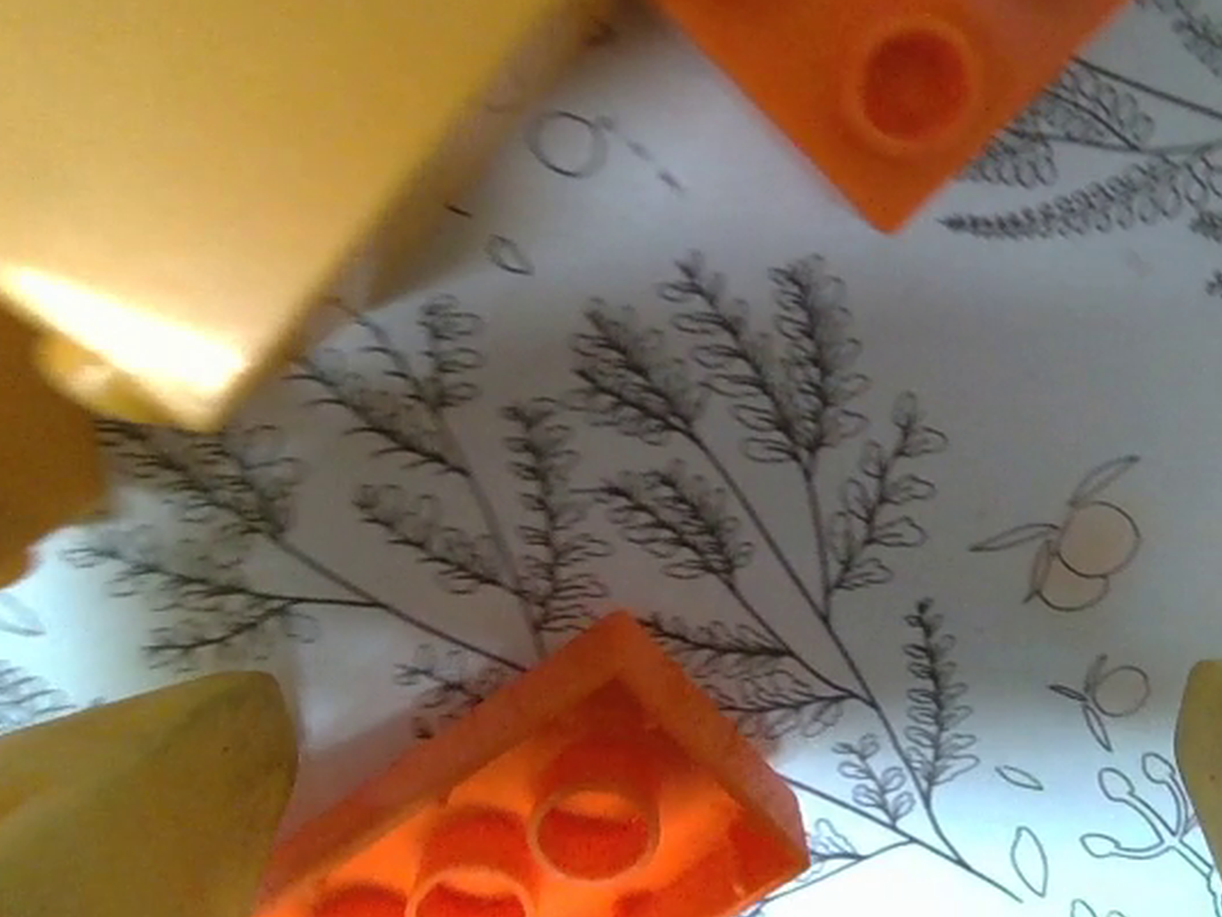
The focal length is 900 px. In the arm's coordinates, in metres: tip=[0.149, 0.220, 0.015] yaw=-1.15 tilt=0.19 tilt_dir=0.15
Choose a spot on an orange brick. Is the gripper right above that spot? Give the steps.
Orange brick: at (559, 817)
Where the gripper would land: (733, 677)
Gap right in the picture: about -0.019 m
Gap up in the picture: about -0.011 m
Picture right, in the arm's axes = (cos(yaw), sin(yaw)) = (cos(-1.15), sin(-1.15)) = (0.408, -0.913)
Picture up, in the arm's axes = (-sin(yaw), cos(yaw)) = (0.913, 0.408)
Move = gap right * picture right + gap up * picture up = -0.019 * (0.408, -0.913) + (-0.011) * (0.913, 0.408) = (-0.018, 0.013) m
New position = tip + move = (0.149, 0.220) + (-0.018, 0.013) = (0.131, 0.233) m
Distance to move = sqrt((-0.018)^2 + 0.013^2) = 0.022 m
Lined up (within 0.02 m)? 0.022 >= 0.02, so no
